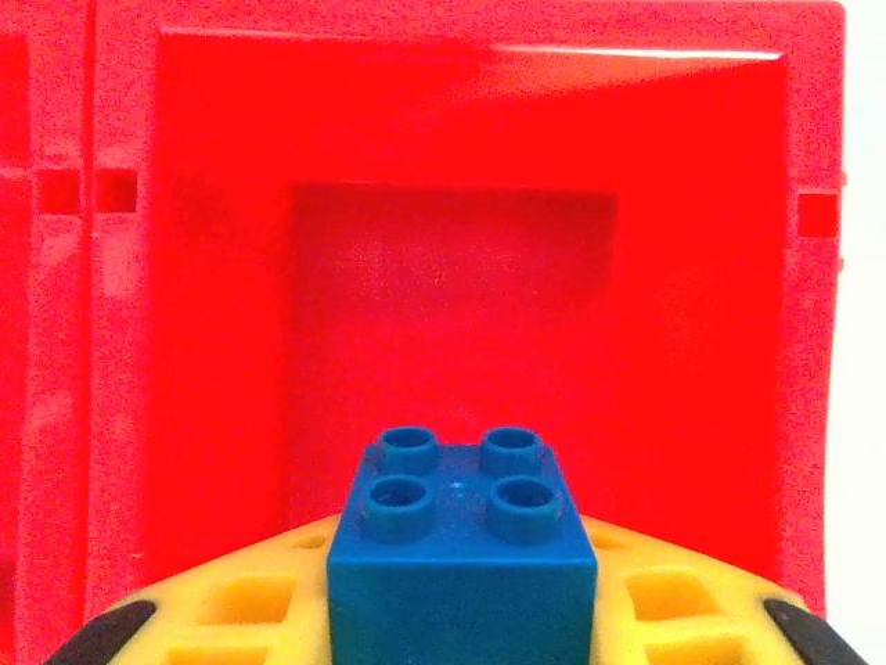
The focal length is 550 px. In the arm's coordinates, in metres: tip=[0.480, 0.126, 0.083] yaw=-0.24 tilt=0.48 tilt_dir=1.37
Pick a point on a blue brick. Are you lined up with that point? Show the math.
Blue brick: at (461, 554)
Where the gripper would land: (446, 544)
Error right in the image ~ 0.002 m
Error up in the image ~ 0.010 m
Image right, in the arm's axes = (cos(yaw), sin(yaw)) = (cos(-0.24), sin(-0.24)) = (0.971, -0.238)
Image up, in the arm's axes = (-sin(yaw), cos(yaw)) = (0.238, 0.971)
Move = error right * image right + error up * image up = 0.002 * (0.971, -0.238) + 0.010 * (0.238, 0.971) = (0.004, 0.009) m
Goal = tip + move = (0.480, 0.126) + (0.004, 0.009) = (0.484, 0.135) m
Length of the move = sqrt(0.004**2 + 0.009**2) = 0.010 m
Lined up (within 0.02 m)? 0.010 < 0.02, so yes
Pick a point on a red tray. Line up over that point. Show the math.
Red tray: at (56, 347)
Where the gripper would land: (446, 544)
Error right in the image ~ -0.063 m
Error up in the image ~ 0.034 m
Image right, in the arm's axes = (cos(yaw), sin(yaw)) = (cos(-0.24), sin(-0.24)) = (0.971, -0.238)
Image up, in the arm's axes = (-sin(yaw), cos(yaw)) = (0.238, 0.971)
Move = error right * image right + error up * image up = -0.063 * (0.971, -0.238) + 0.034 * (0.238, 0.971) = (-0.053, 0.048) m
Goal = tip + move = (0.480, 0.126) + (-0.053, 0.048) = (0.427, 0.174) m
Length of the move = sqrt((-0.053)**2 + 0.048**2) = 0.072 m
Lined up before moving (within 0.02 m)? 0.072 >= 0.02, so no
